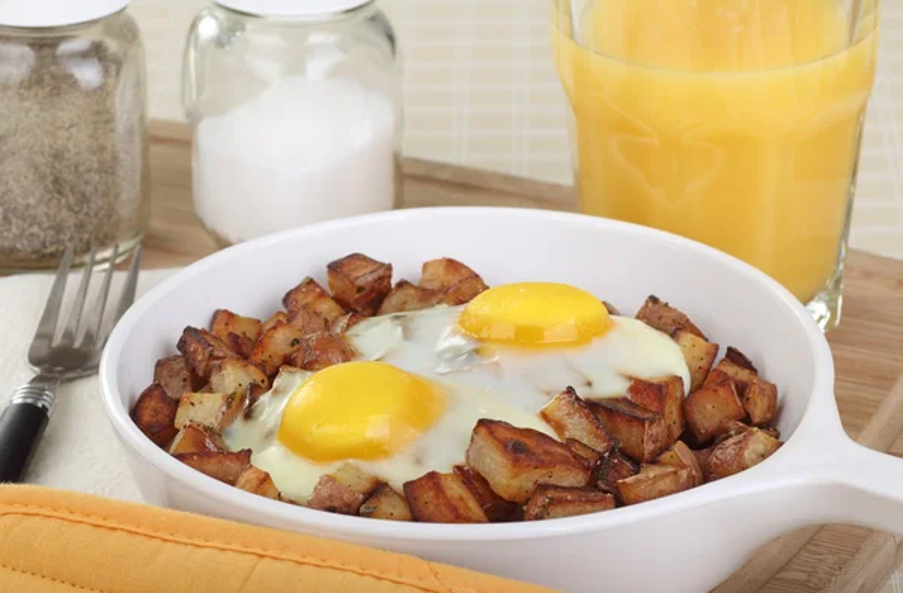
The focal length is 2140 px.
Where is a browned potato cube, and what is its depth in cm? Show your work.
Location: (522, 459)
Opposite edges: (468, 447), (589, 476)
Apparent span = sqrt((589 - 468)^2 + (476 - 447)^2) = 124 px
Physical span: about 2.7 cm
Depth = focal length * physical span / apparent span = 2140 * 2.7 / 124 = 46.6 cm
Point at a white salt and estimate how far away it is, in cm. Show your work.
Location: (295, 158)
Opposite edges: (194, 188), (395, 127)
Apparent span = sqrt((395 - 194)^2 + (188 - 127)^2) = 210 px
Physical span: about 6.6 cm
Depth = focal length * physical span / apparent span = 2140 * 6.6 / 210 = 67.3 cm
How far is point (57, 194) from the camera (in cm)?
66.0
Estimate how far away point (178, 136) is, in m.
0.783
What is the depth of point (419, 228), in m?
0.591
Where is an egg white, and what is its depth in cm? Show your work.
Location: (464, 389)
Opposite edges: (224, 438), (671, 343)
Apparent span = sqrt((671 - 224)^2 + (438 - 343)^2) = 457 px
Physical span: about 10.9 cm
Depth = focal length * physical span / apparent span = 2140 * 10.9 / 457 = 51.0 cm
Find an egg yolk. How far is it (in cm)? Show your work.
Location: (358, 413)
Opposite edges: (279, 426), (444, 396)
Apparent span = sqrt((444 - 279)^2 + (426 - 396)^2) = 168 px
Physical span: about 3.8 cm
Depth = focal length * physical span / apparent span = 2140 * 3.8 / 168 = 48.4 cm
